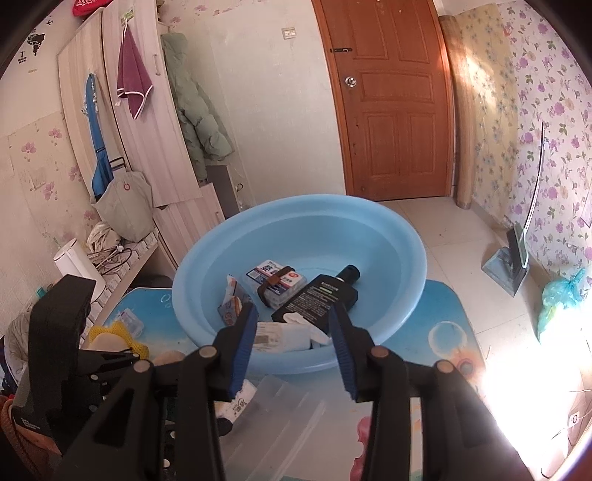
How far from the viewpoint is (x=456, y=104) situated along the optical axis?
3.396ft

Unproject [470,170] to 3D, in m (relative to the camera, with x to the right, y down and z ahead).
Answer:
(1.251, -0.555, 1.169)

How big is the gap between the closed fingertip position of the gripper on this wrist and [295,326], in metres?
0.076

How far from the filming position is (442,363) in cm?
6.4

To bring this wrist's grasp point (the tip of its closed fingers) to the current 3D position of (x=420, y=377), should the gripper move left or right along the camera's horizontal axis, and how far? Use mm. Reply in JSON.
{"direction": "right", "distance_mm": 45}

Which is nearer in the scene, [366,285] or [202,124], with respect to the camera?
[366,285]

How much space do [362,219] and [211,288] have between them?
202 mm

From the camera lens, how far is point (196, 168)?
113.8 centimetres

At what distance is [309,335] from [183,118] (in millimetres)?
1215

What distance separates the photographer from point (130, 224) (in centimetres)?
78.9

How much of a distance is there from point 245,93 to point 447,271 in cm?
155.9

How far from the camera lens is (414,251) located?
18.6 centimetres

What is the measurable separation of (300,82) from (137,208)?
1168 mm

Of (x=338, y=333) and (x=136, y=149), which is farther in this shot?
(x=136, y=149)

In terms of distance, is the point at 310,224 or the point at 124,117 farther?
the point at 124,117

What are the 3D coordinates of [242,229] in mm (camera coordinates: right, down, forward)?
(-71, -28, 310)

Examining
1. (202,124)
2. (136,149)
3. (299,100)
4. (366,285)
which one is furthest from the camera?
(299,100)

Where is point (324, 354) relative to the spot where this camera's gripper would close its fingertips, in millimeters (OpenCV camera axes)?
(17, 26, -6)

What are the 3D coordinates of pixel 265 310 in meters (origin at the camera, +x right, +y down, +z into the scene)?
(-0.034, 0.074, 0.267)

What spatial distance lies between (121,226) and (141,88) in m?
0.582

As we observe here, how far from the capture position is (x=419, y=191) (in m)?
1.510

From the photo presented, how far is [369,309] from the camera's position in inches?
9.17

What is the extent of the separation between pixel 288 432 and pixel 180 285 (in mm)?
174

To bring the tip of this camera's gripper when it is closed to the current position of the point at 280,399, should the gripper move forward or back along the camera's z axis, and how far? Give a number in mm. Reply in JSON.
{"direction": "forward", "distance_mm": 54}

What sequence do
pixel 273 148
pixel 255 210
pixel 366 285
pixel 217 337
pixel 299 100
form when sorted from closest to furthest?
pixel 217 337
pixel 366 285
pixel 255 210
pixel 299 100
pixel 273 148

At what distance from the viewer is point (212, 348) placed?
3.08 inches

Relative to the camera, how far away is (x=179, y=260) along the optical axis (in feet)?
3.661
